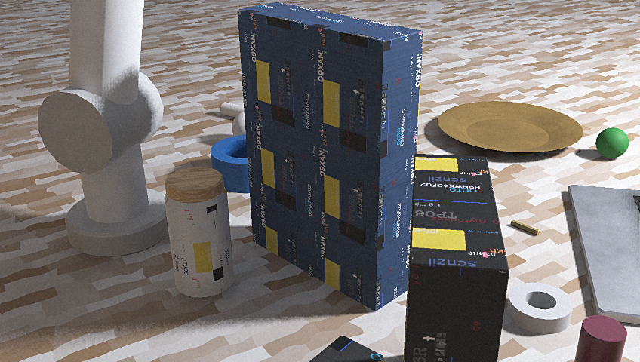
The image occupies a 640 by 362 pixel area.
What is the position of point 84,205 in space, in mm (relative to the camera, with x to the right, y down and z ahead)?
(-312, 33, 872)

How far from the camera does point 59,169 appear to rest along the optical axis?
1.059 meters

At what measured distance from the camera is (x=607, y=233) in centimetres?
83.4

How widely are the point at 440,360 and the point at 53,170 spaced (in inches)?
32.00

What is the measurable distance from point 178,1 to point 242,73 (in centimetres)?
170.7

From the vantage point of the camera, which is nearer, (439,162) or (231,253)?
(439,162)

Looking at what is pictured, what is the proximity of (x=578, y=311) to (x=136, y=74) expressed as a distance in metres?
0.566

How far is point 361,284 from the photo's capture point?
2.348ft

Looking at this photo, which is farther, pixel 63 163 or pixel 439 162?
pixel 63 163

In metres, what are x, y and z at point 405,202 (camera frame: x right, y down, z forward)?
(0.090, 0.023, 0.689)

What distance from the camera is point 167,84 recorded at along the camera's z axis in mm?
1453

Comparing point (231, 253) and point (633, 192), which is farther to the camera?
point (633, 192)

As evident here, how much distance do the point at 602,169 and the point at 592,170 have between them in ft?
0.058

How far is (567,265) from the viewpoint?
790 millimetres

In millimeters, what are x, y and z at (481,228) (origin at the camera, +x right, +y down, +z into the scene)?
(109, 32, 442)

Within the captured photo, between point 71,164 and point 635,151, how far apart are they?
879 millimetres

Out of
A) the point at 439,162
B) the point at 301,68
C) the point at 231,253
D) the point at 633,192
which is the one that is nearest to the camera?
the point at 439,162

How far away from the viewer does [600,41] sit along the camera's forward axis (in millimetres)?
1745

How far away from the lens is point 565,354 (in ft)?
2.134

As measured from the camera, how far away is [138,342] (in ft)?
2.216

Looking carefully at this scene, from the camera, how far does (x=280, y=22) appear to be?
0.674 m

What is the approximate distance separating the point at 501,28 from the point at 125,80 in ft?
4.578

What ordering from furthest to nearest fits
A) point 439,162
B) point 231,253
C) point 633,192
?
1. point 633,192
2. point 231,253
3. point 439,162
